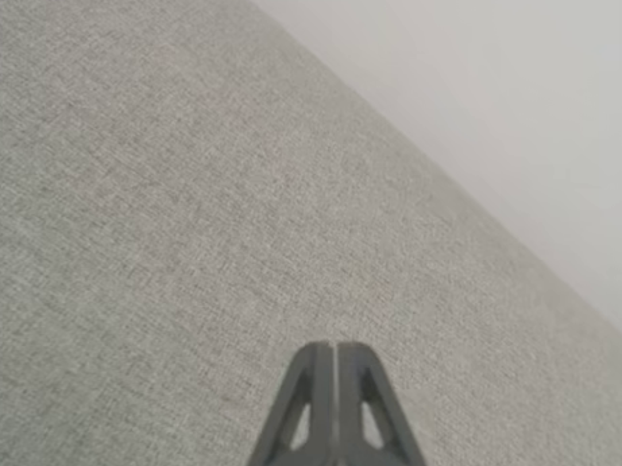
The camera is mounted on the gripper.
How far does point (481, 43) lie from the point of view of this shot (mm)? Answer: About 565 millimeters from the camera.
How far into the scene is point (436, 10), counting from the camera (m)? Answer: About 0.555 meters from the camera.
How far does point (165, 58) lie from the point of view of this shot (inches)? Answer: Point (165, 58) sits about 11.7 inches away.
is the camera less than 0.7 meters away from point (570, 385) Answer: Yes
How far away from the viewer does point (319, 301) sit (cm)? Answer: The camera is 25.2 centimeters from point (319, 301).
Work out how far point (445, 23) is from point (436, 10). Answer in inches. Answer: I'd say 0.6 inches.
